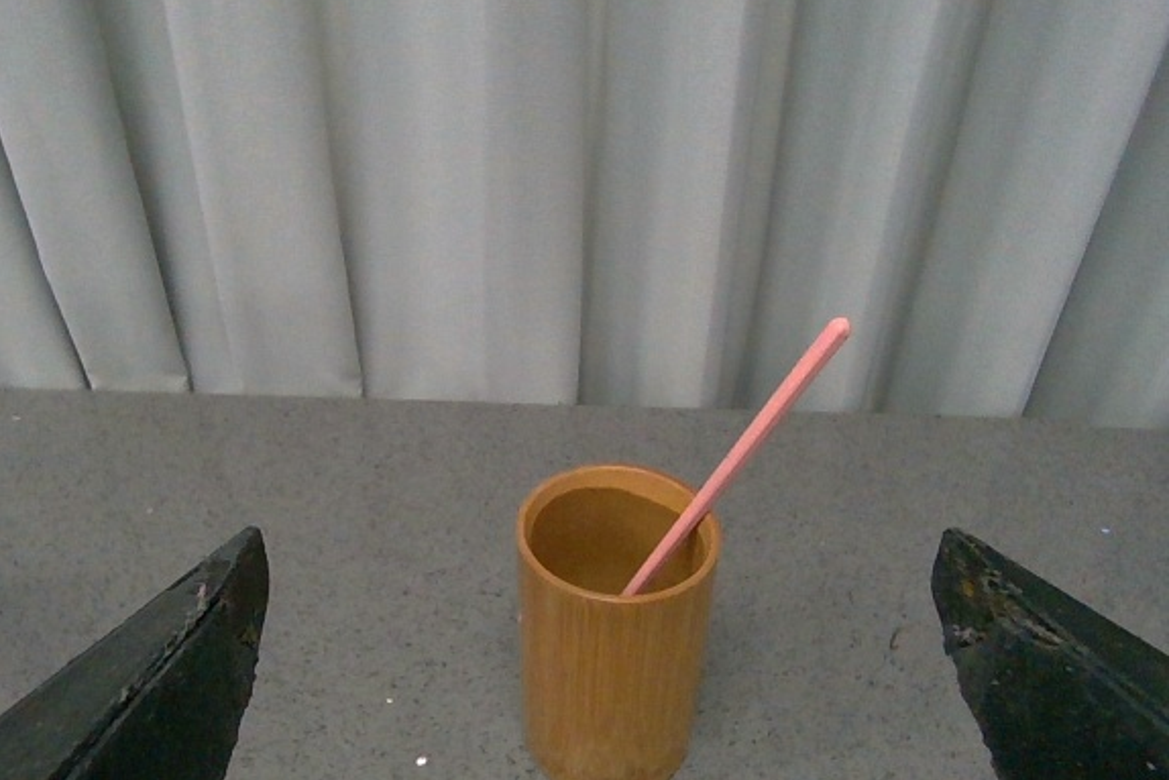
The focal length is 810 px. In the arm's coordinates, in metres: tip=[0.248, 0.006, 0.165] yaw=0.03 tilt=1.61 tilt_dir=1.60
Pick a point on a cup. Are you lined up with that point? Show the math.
Cup: pixel (609, 658)
Spot straight below the gripper: below the image
Offset right in the image ≈ 0.022 m
Offset up in the image ≈ 0.144 m
Image right, in the arm's axes = (cos(yaw), sin(yaw)) = (cos(0.03), sin(0.03)) = (1.000, 0.030)
Image up, in the arm's axes = (-sin(yaw), cos(yaw)) = (-0.030, 1.000)
Move = offset right · image right + offset up · image up = 0.022 · (1.000, 0.030) + 0.144 · (-0.030, 1.000) = (0.018, 0.145) m
Target = tip + move = (0.248, 0.006) + (0.018, 0.145) = (0.266, 0.151) m
Length of the move = √(0.018² + 0.145²) = 0.146 m
Lined up (within 0.02 m)? 0.146 ≥ 0.02, so no
